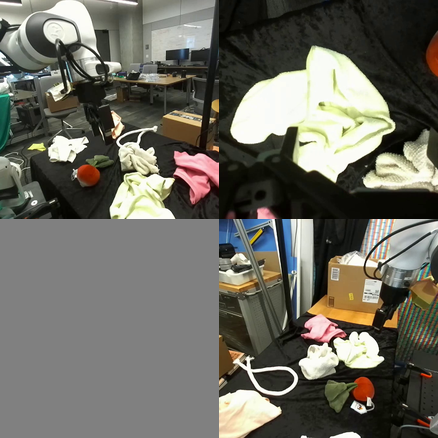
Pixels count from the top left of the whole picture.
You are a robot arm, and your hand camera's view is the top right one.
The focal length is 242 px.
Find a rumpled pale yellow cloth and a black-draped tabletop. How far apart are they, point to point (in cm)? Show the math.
Rumpled pale yellow cloth: at (317, 113), depth ≈ 37.2 cm
Black-draped tabletop: at (396, 49), depth ≈ 35.7 cm
Offset in the image plane ≈ 15.0 cm
Depth offset = 37.2 − 35.7 = 1.5 cm
Total distance = √(offset in the image plane² + depth offset²) = √(15.0² + 1.5²) = 15.1 cm
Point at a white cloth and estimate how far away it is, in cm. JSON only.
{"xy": [406, 169], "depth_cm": 36.2}
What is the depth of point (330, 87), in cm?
35.6
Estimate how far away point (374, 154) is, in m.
0.425
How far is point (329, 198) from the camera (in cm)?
8.2
